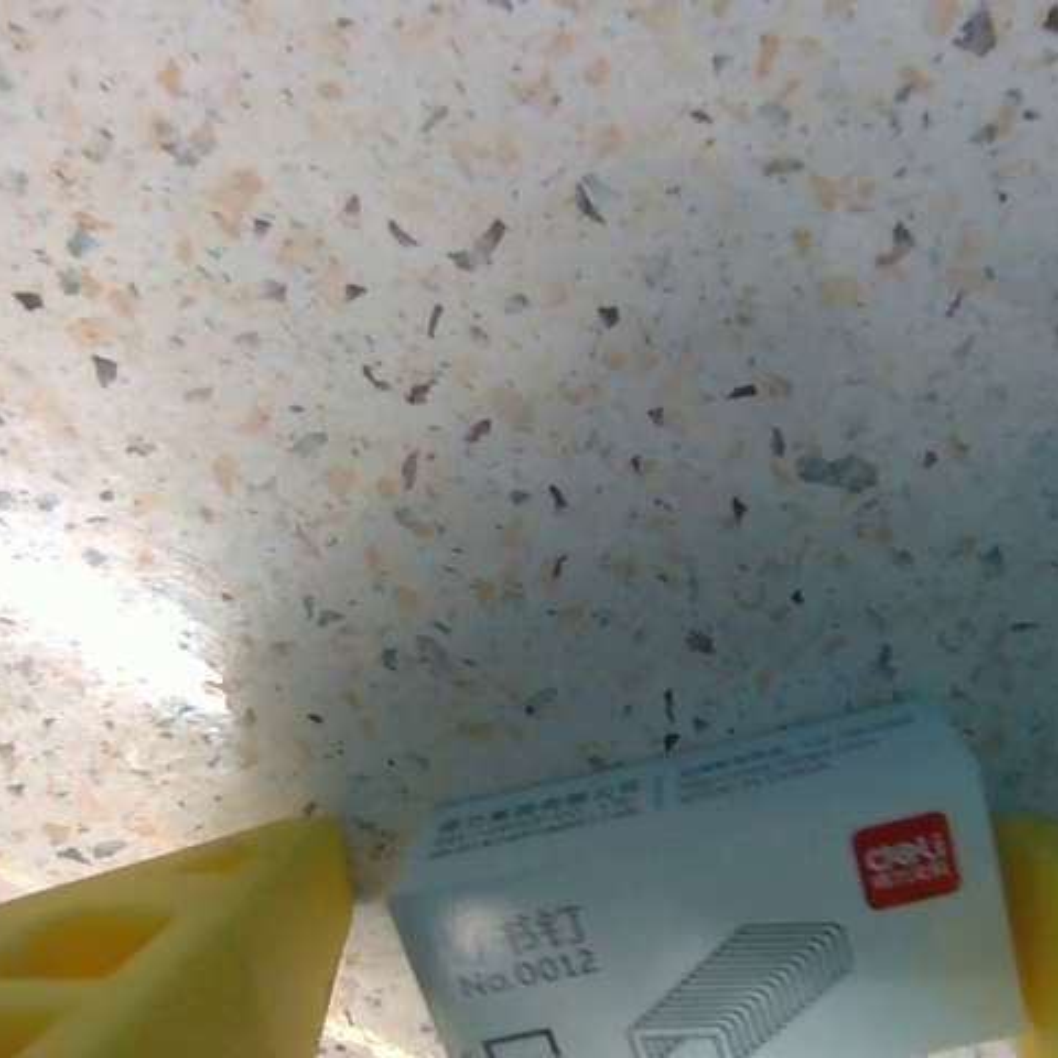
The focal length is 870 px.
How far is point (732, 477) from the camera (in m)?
0.082
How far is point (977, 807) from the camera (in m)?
0.074
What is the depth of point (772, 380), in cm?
7.9
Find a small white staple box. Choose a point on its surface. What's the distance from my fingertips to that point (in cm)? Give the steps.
Where the fingertips would meet: at (662, 858), depth ≈ 9.3 cm
Small white staple box: at (785, 893), depth ≈ 7.6 cm
Forward = object depth − fingertip depth = 7.6 − 9.3 = -1.7 cm
Right of the fingertips ≈ 1.1 cm
Down from the fingertips ≈ -0.3 cm
Straight-line distance = √(forward² + right² + down²) = √((-1.7)² + 1.1² + (-0.3)²) = 2.0 cm
